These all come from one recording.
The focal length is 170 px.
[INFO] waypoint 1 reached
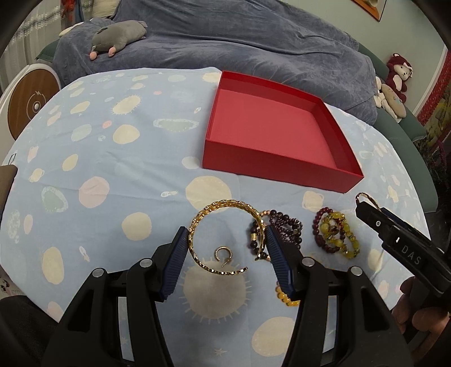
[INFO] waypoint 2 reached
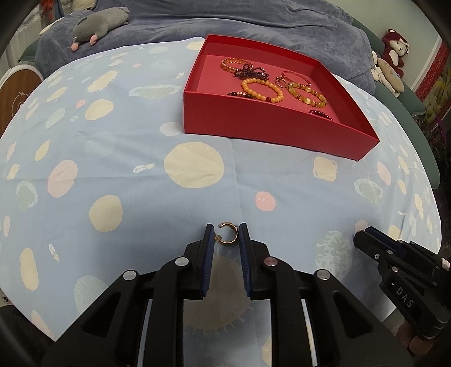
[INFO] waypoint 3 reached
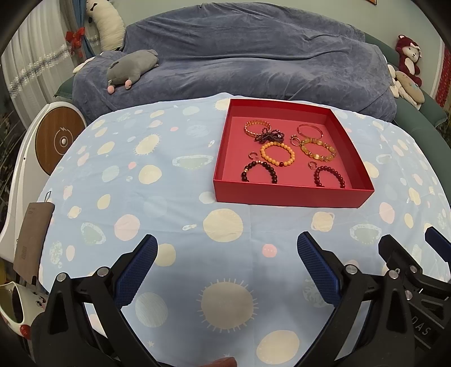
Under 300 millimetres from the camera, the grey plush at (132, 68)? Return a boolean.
false
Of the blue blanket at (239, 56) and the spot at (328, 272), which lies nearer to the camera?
the spot at (328, 272)
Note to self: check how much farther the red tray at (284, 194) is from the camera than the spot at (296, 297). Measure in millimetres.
54 millimetres
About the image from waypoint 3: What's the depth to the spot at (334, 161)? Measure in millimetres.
291 millimetres
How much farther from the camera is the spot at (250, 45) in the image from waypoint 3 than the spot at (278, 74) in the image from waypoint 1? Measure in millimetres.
166 millimetres
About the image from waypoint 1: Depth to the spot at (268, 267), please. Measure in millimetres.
166 millimetres
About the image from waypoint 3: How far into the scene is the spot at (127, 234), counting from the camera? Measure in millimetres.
224 millimetres
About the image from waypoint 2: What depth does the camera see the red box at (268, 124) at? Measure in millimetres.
155 millimetres
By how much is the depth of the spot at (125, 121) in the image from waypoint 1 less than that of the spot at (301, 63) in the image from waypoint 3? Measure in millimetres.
658 millimetres
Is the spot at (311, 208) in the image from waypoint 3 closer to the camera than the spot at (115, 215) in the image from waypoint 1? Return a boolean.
false
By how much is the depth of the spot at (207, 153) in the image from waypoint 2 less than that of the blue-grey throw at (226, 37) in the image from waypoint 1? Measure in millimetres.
707 millimetres
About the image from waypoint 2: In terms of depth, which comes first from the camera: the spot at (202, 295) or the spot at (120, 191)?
the spot at (202, 295)
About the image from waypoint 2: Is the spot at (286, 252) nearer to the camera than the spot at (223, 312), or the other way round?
the spot at (223, 312)
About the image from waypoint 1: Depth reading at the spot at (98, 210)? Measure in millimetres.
163 millimetres
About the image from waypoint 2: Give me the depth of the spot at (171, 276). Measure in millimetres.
67 millimetres
